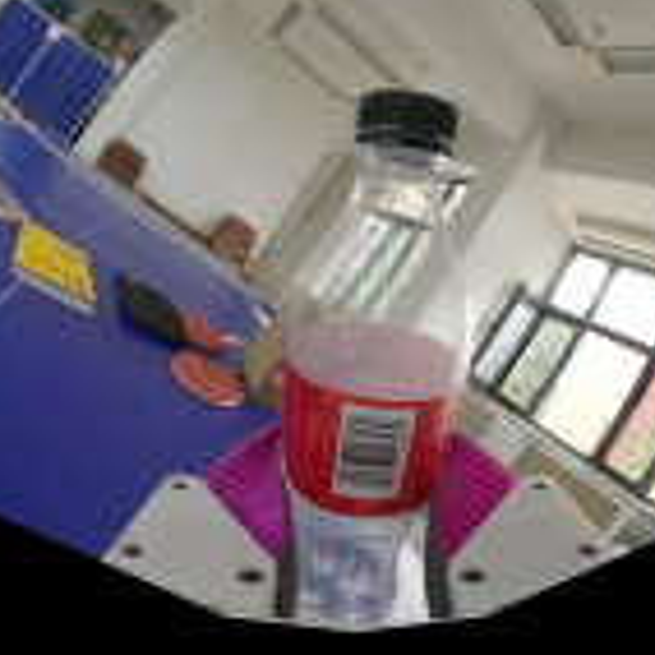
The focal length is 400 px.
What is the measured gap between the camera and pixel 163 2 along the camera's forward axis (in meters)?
4.460

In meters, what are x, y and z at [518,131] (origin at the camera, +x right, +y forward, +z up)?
(1.758, 3.086, 1.758)

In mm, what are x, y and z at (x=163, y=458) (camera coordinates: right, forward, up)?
(-215, 482, -179)

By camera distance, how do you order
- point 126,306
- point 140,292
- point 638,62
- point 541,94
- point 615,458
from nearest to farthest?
point 126,306 → point 140,292 → point 638,62 → point 615,458 → point 541,94

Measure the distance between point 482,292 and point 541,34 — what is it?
2358mm

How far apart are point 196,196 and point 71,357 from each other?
19.803 feet

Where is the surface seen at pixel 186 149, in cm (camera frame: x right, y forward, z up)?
(-224.2, 556.6, 266.8)

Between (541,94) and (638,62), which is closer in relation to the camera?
(638,62)

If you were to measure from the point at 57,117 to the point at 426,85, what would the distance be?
5304 millimetres

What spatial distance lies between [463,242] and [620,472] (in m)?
2.534

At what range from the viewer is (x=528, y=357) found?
12.978 ft

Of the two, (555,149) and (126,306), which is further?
(555,149)

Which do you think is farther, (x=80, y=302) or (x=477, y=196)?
(x=477, y=196)

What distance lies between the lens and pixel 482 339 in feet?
12.562

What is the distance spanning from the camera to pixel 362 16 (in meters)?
3.507

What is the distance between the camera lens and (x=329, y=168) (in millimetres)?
6491

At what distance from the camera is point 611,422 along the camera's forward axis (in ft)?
9.495

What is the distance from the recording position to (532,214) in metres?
3.343

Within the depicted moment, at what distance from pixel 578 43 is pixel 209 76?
539.7 centimetres

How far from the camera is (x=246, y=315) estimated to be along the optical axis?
160.0 centimetres

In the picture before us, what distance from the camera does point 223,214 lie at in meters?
6.185

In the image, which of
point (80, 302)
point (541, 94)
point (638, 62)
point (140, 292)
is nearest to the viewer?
point (80, 302)

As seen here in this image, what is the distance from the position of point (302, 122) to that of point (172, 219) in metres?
2.638
